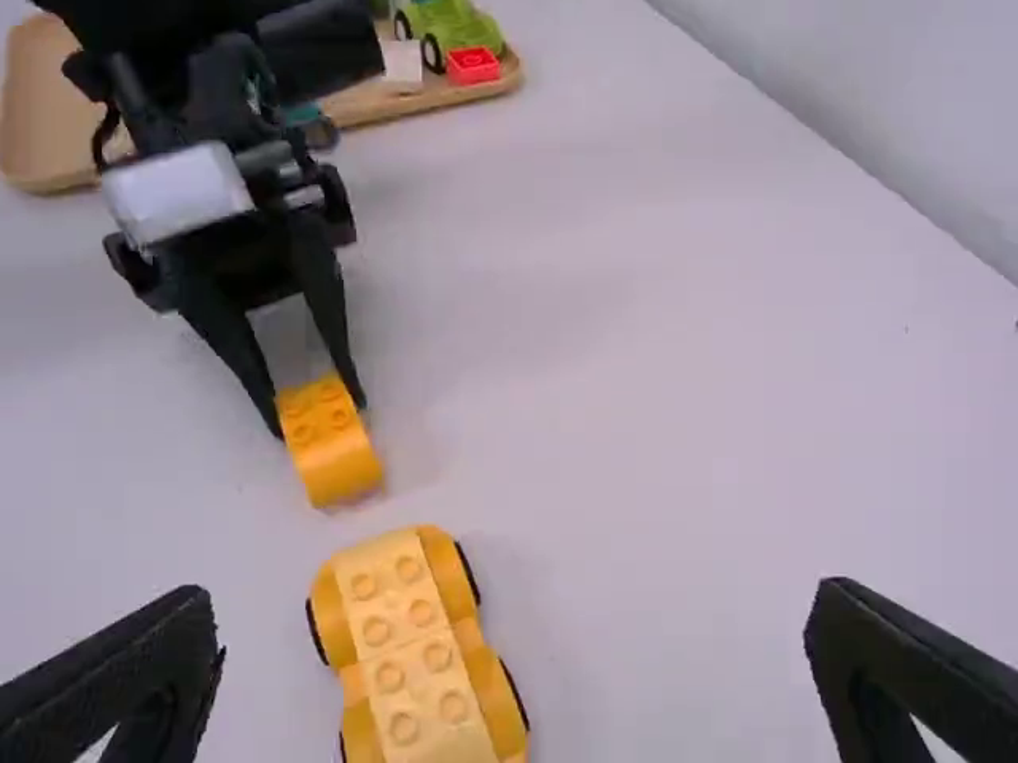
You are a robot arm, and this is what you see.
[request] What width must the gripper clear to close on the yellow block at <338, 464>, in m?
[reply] 0.031 m
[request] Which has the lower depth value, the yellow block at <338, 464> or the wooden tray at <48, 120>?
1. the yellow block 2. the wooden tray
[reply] 1. the yellow block
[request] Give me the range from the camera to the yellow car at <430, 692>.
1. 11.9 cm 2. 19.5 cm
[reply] 2. 19.5 cm
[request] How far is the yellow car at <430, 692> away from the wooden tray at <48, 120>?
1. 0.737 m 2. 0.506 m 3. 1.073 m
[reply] 2. 0.506 m
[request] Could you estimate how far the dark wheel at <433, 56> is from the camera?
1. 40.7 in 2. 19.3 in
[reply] 2. 19.3 in
